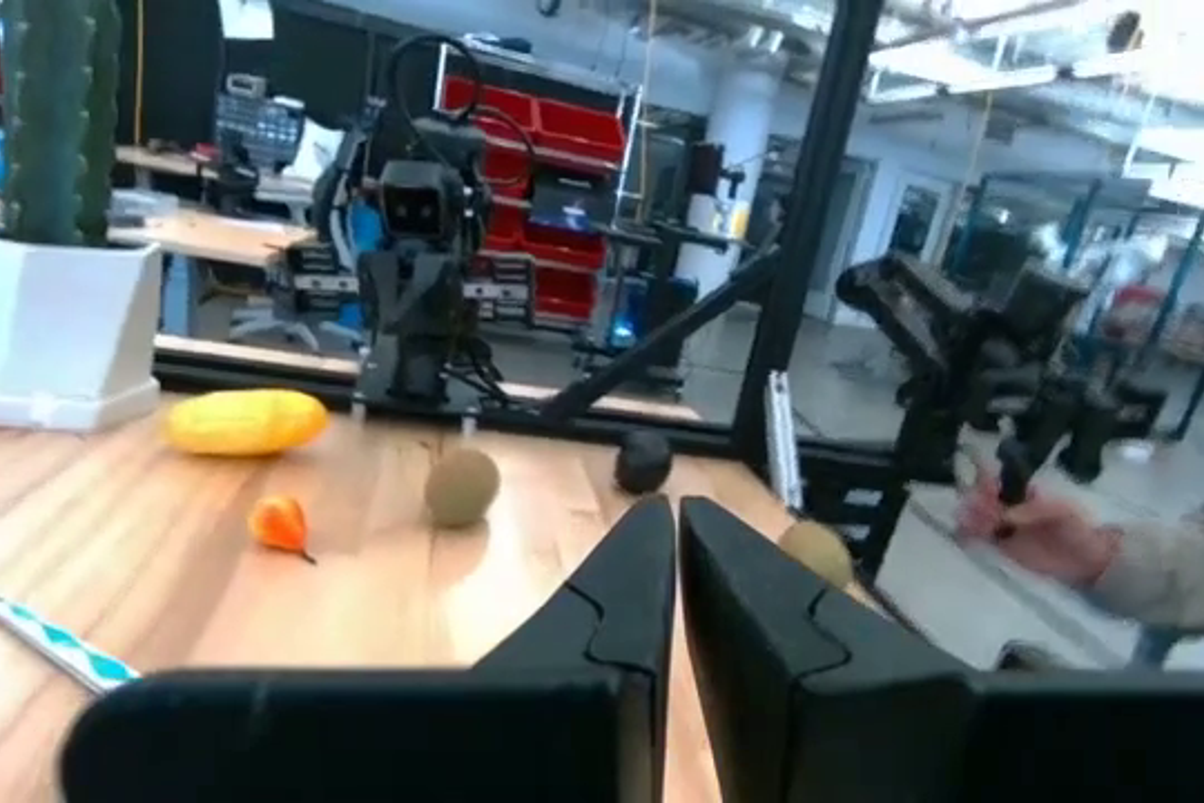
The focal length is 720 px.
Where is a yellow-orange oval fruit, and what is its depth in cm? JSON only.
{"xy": [228, 422], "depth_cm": 54.6}
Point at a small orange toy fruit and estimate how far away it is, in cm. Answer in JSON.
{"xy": [277, 514], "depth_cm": 45.5}
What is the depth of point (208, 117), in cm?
391.8
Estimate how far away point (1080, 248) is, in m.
4.622
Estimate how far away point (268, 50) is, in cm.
402.0
